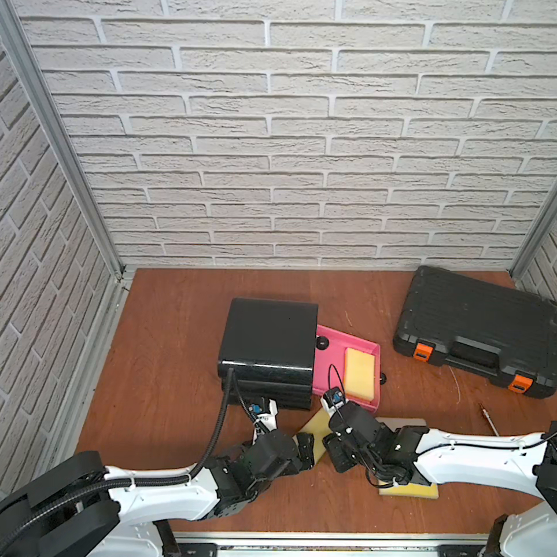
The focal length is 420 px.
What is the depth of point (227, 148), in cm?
98.7
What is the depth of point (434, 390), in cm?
98.6
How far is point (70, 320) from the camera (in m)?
1.031
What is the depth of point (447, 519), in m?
0.816
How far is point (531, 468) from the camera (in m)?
0.475
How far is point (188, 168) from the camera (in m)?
1.024
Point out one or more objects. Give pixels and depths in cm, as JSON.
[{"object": "black plastic tool case", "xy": [506, 335], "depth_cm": 100.0}]
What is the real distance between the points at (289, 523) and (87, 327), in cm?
72.5
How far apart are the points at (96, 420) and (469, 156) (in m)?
1.060
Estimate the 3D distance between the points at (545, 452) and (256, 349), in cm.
51.7
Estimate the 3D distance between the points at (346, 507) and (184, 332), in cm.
58.0
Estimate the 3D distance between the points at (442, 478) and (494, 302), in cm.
62.0
